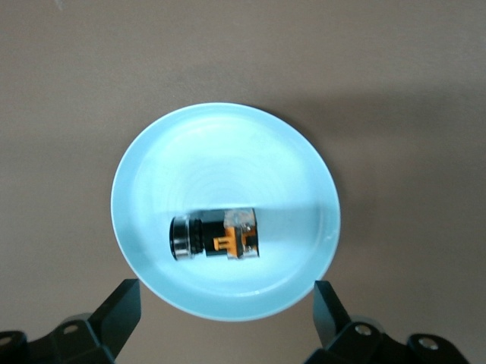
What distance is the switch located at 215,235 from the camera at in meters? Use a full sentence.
The switch located at 215,235 lies at roughly 0.217 meters from the camera.

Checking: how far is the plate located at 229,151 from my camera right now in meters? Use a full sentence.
Relative to the camera, the plate located at 229,151 sits at a depth of 0.233 meters.

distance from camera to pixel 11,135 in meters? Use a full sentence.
Pixel 11,135 appears at a camera distance of 0.258 meters.

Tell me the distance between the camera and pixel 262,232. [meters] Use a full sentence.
By my estimate, pixel 262,232 is 0.248 meters from the camera.

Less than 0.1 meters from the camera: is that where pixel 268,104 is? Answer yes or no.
no

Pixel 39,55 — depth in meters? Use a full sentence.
The camera is separated from pixel 39,55 by 0.236 meters.

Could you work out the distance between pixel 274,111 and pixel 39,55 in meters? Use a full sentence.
From pixel 274,111 to pixel 39,55 it is 0.195 meters.

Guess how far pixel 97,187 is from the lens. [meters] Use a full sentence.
The distance from the camera to pixel 97,187 is 0.261 meters.

